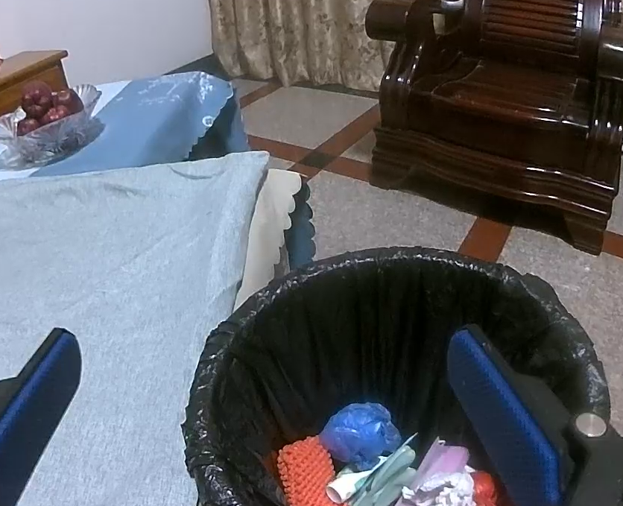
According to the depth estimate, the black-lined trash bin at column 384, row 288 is 18.4 inches from the camera.
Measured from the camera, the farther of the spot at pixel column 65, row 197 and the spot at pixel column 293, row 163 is the spot at pixel column 293, row 163.
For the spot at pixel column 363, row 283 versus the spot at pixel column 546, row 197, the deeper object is the spot at pixel column 546, row 197.
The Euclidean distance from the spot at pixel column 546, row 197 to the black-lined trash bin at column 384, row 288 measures 36.9 inches.
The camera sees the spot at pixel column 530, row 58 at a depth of 57.8 inches.
